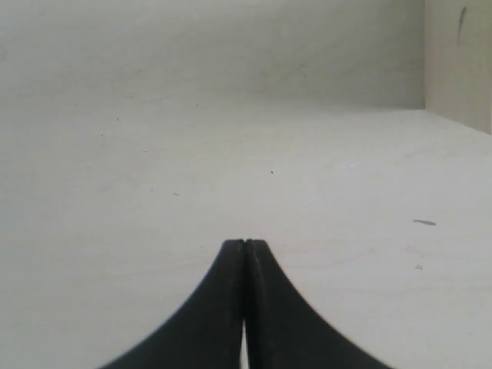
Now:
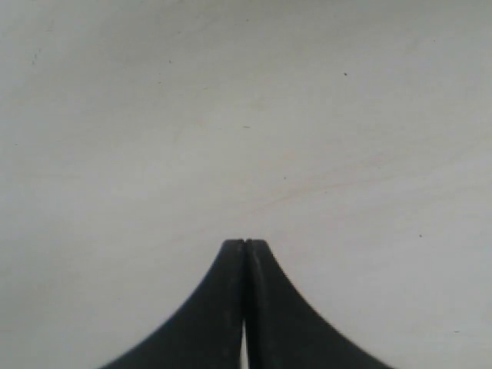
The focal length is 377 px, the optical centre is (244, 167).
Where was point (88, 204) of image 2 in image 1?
[0, 232]
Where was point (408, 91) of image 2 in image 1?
[319, 201]
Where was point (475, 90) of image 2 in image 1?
[370, 213]
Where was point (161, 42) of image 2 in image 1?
[111, 103]
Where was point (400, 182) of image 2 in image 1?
[299, 273]
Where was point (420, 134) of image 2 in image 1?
[322, 237]
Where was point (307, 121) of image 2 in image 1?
[232, 204]
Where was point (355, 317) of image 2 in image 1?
out of view
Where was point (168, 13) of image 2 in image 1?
[124, 80]
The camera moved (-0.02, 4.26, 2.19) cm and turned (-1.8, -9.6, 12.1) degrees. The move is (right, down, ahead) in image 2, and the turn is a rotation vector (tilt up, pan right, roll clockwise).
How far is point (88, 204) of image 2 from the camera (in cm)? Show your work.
Same point in image 1: (0, 232)
Lens distortion: small
Without the rotation = (0, 232) rotated by (1.8, 9.6, -12.1) degrees = (98, 254)
Parallax in y = 254 − 204 = 50 px
Pixels from centre = 254 − 167 = 87 px
Depth = (focal length × move down − pixels from centre × move ahead) / parallax = (377 × 4.26 − 87 × 2.19) / 50 = (1606.02 − 190.53) / 50 = 1415.49 / 50 = 28.3 cm
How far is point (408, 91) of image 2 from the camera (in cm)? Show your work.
Same point in image 1: (319, 201)
Lens distortion: small
Without the rotation = (319, 201) rotated by (1.8, 9.6, -12.1) degrees = (392, 166)
Parallax in y = 166 − 91 = 75 px
Pixels from centre = 166 − 167 = -1 px
Depth = (focal length × move down − pixels from centre × move ahead) / parallax = (377 × 4.26 − (-1) × 2.19) / 75 = (1606.02 − (-2.19)) / 75 = 1608.21 / 75 = 21.4 cm
